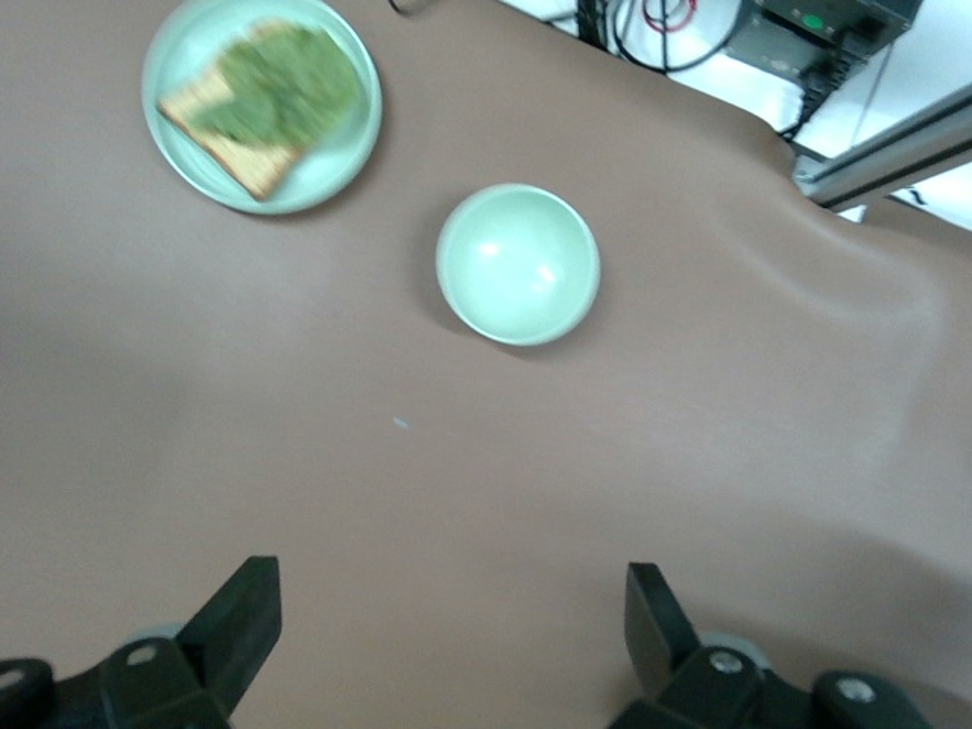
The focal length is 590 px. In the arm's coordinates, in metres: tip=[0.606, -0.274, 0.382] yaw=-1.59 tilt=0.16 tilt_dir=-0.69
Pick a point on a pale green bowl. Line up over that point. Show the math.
Pale green bowl: pixel (518, 265)
Spot straight below the gripper: (440, 453)
Offset right in the picture ≈ 0.074 m
Offset up in the picture ≈ 0.171 m
Picture right, in the arm's axes = (cos(yaw), sin(yaw)) = (cos(-1.59), sin(-1.59)) = (-0.019, -1.000)
Picture up, in the arm's axes = (-sin(yaw), cos(yaw)) = (1.000, -0.019)
Move = offset right · picture right + offset up · picture up = 0.074 · (-0.019, -1.000) + 0.171 · (1.000, -0.019) = (0.170, -0.077) m
Goal = tip + move = (0.606, -0.274) + (0.170, -0.077) = (0.776, -0.351) m
Distance to move = √(0.170² + (-0.077)²) = 0.187 m
Lined up before moving (within 0.02 m)? 0.187 ≥ 0.02, so no
